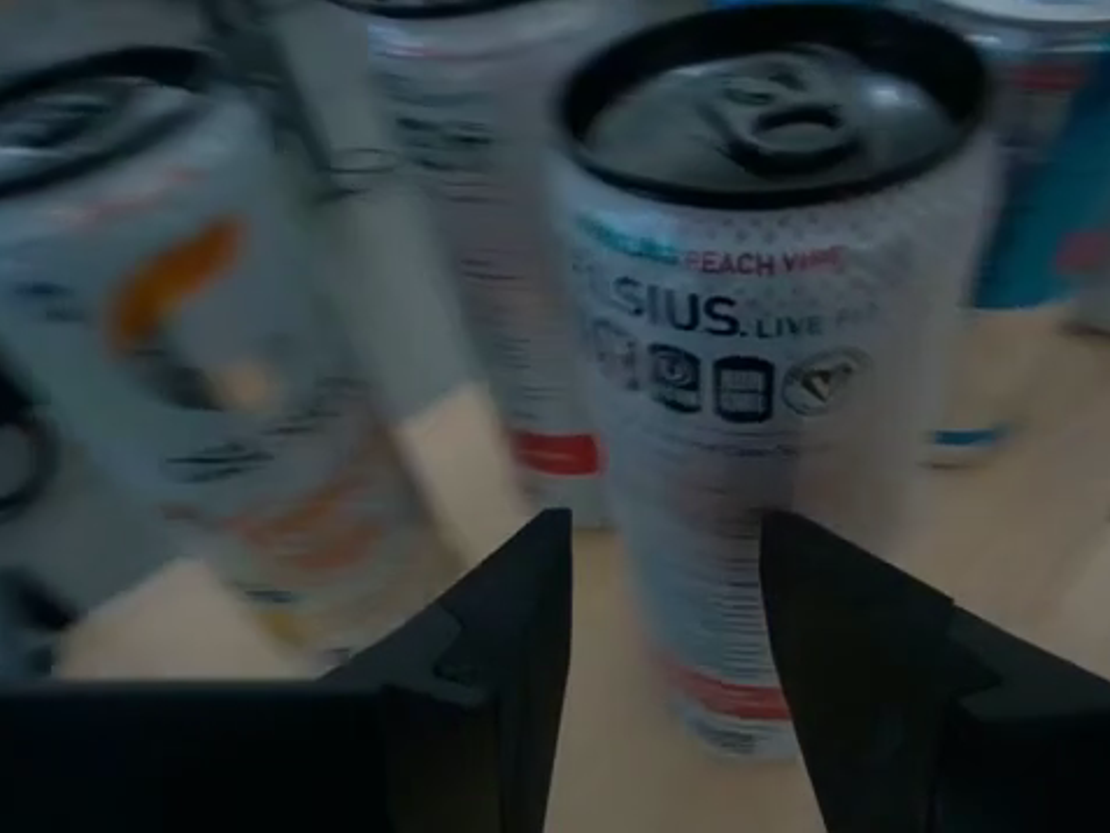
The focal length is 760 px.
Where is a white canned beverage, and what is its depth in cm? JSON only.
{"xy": [94, 226], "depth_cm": 10.7}
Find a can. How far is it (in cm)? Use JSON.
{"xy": [773, 171], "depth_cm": 8.8}
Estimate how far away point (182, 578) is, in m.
0.247
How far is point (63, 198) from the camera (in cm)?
10.4
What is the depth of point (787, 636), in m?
0.094
